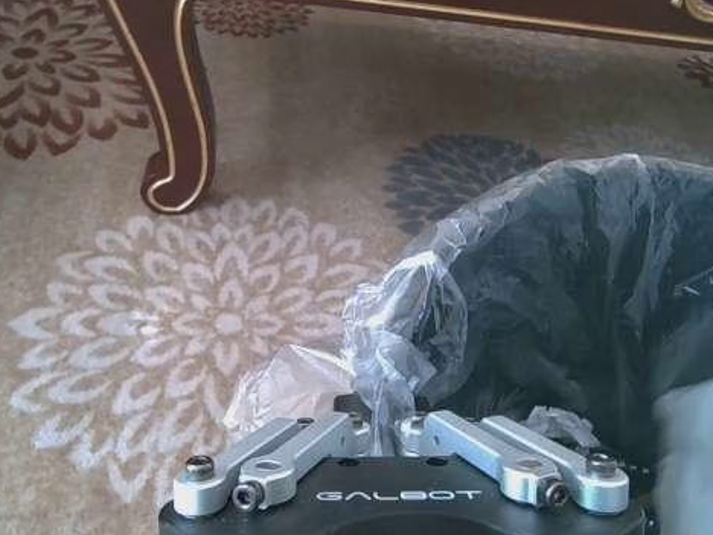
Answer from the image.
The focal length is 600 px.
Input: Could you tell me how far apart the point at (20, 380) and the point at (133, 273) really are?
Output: Approximately 177 millimetres
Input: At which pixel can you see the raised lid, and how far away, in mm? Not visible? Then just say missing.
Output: missing
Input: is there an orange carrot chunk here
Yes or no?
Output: No
